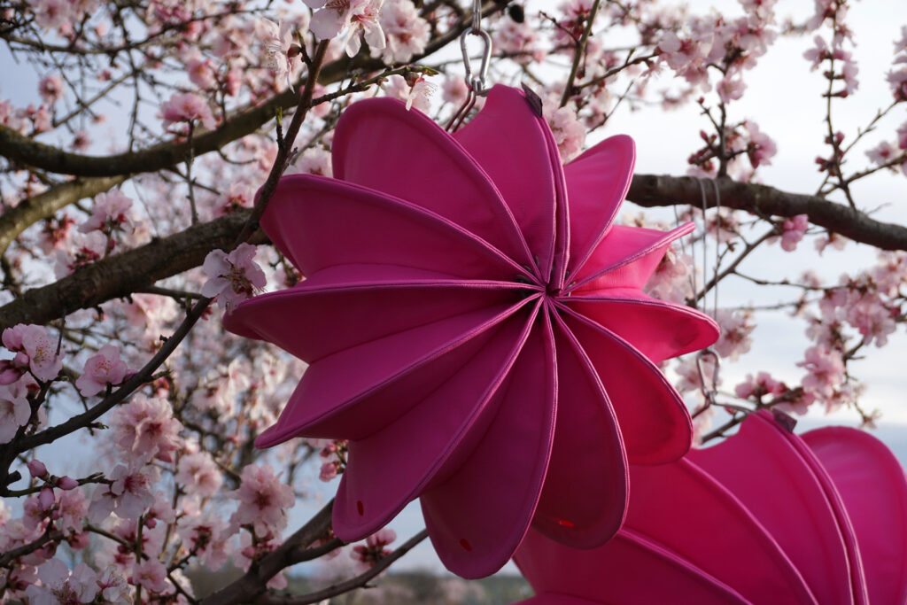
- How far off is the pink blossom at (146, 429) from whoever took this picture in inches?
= 27.9
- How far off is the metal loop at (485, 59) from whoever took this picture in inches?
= 22.4
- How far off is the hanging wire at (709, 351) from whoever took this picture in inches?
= 26.5
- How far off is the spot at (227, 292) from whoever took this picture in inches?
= 22.8
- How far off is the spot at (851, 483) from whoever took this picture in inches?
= 22.9
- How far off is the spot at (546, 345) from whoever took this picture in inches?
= 18.9
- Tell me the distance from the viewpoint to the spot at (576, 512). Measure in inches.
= 19.8
